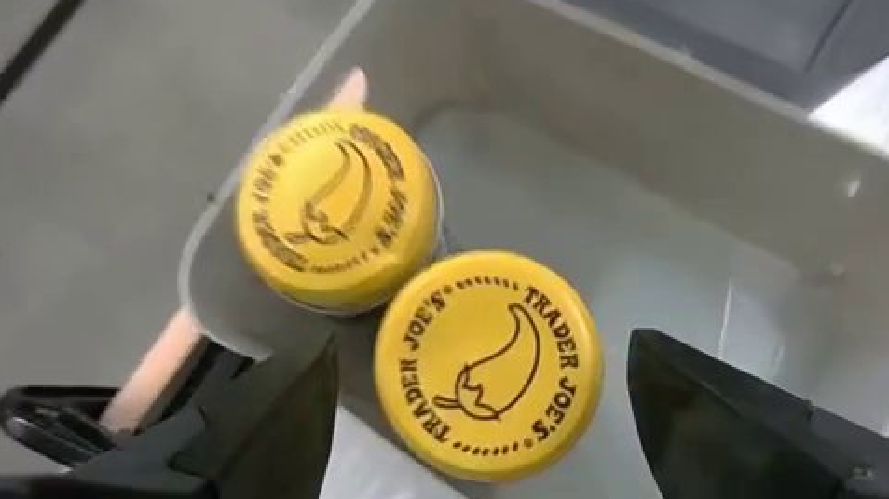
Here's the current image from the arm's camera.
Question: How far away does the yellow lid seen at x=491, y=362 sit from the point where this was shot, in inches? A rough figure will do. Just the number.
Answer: 5

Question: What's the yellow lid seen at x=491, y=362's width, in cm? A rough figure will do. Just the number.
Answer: 5

